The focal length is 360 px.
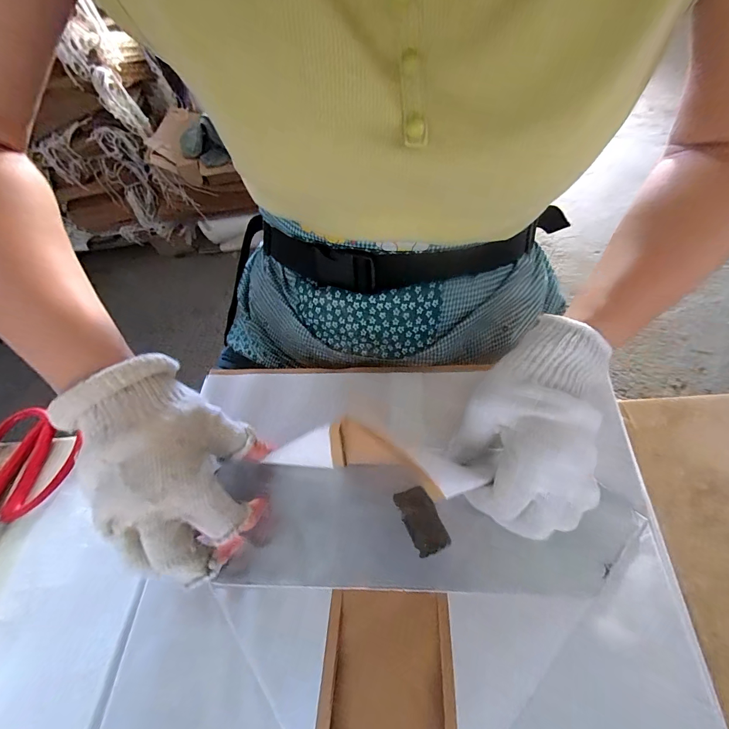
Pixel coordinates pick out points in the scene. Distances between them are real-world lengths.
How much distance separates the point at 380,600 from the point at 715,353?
1227 mm

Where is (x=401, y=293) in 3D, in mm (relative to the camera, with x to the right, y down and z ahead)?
(30, -58, 289)

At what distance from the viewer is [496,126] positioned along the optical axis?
17.1 centimetres

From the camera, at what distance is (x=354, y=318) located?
30.4 centimetres

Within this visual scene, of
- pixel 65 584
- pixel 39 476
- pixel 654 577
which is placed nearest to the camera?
pixel 654 577

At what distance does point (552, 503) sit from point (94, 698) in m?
0.316

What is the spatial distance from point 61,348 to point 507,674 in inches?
13.24

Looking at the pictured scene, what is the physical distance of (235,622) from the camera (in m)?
0.237

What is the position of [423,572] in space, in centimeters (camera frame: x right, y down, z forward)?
(4.1, 14.2, 24.4)

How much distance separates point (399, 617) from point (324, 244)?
27.4 centimetres

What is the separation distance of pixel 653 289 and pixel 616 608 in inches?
8.20

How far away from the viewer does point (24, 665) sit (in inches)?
9.74

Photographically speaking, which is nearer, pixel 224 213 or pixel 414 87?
pixel 414 87

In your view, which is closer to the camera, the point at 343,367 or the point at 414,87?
the point at 414,87

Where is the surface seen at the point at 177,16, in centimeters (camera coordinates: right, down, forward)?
(-8.3, -15.5, 15.9)

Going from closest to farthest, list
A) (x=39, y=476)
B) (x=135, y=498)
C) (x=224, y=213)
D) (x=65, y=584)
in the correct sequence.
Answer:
1. (x=135, y=498)
2. (x=65, y=584)
3. (x=39, y=476)
4. (x=224, y=213)

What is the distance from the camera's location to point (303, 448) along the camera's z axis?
249mm

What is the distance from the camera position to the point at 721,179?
0.233 meters

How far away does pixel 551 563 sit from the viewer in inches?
9.41

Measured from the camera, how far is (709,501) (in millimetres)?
254

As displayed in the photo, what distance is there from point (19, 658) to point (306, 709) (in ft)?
0.706

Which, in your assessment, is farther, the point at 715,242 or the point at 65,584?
the point at 65,584

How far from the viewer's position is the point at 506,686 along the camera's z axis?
209 millimetres
